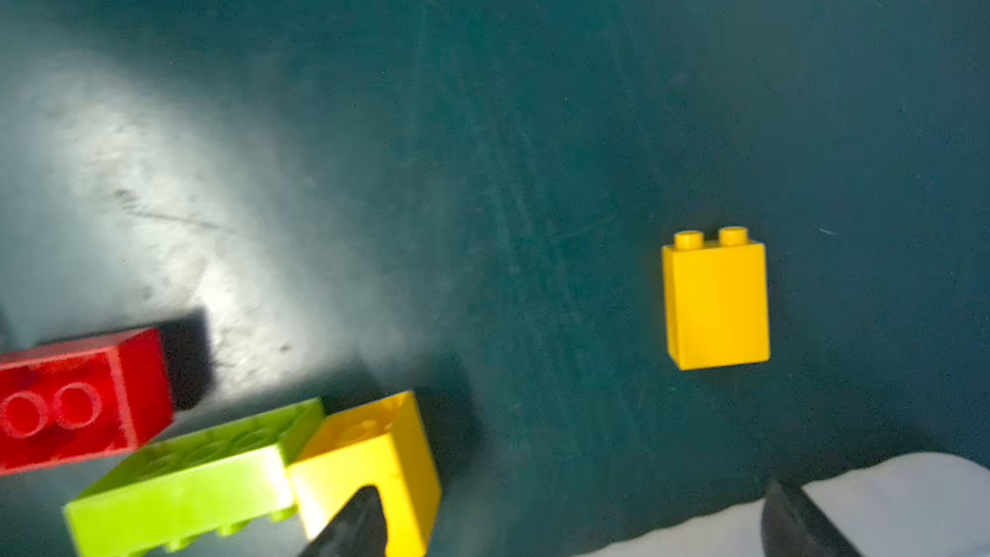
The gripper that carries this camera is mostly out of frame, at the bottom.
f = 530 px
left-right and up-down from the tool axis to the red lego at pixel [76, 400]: Left by 5.9 inches, down by 1.5 inches.
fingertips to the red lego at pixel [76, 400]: 6.5 inches.
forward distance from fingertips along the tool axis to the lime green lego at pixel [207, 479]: 1.8 inches.
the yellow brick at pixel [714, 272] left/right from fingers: Right by 2.1 inches.
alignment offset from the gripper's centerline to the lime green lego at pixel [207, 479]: Left by 4.1 inches, down by 2.0 inches.
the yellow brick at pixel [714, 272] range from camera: 7.0 inches.
